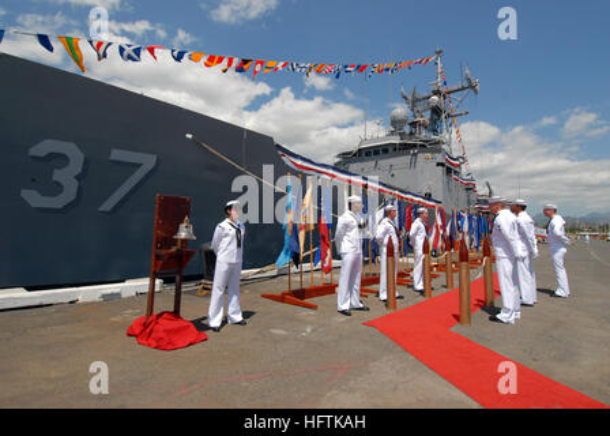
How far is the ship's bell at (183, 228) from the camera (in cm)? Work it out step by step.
Edge pixels: (186, 216), (186, 240)
Physical span ~ 29.0 cm
Span in the image = 240 - 216 = 24 px
Focal length ~ 310 px
Distance from the camera = focal length * physical span / span in the image = 310 * 29.0 / 24 = 374.6 cm
